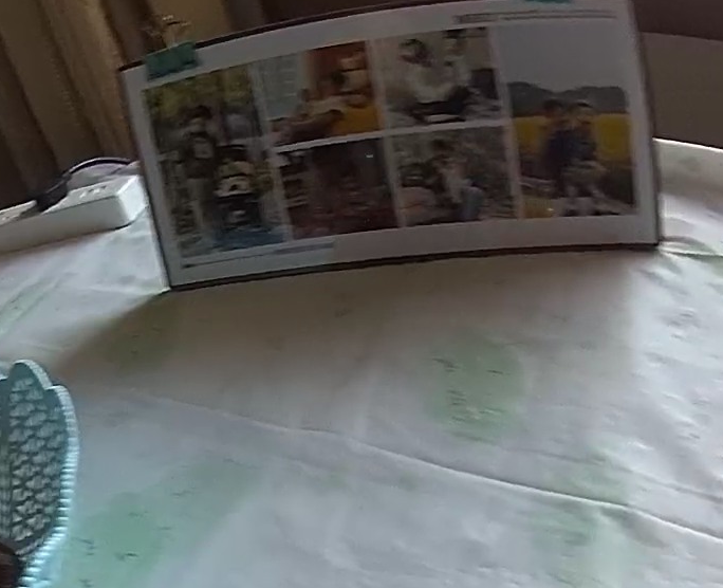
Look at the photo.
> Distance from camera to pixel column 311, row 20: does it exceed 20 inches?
No
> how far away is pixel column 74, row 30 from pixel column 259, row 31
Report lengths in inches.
19.6 inches
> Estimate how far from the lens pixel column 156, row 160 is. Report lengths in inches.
14.7 inches
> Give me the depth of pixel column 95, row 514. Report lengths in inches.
9.5 inches
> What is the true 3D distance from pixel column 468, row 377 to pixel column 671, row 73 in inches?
21.2 inches
